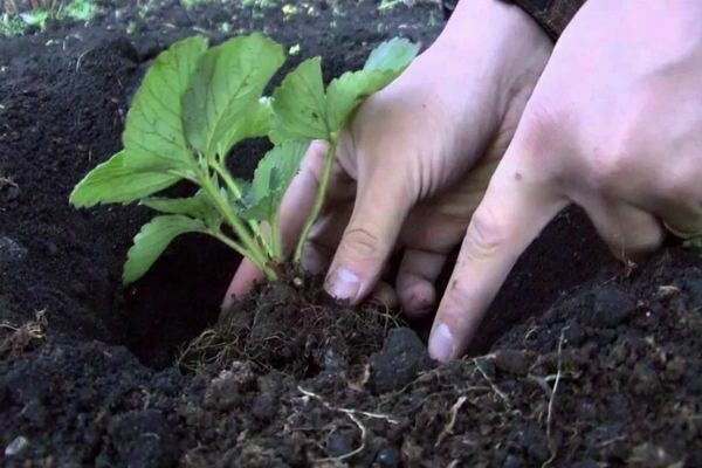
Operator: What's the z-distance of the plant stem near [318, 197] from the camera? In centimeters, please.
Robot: Its depth is about 51.7 centimeters.
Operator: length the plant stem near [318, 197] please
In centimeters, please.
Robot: 5.2 centimeters end to end.
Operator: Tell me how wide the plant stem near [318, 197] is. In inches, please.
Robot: It's about 0.1 inches across.
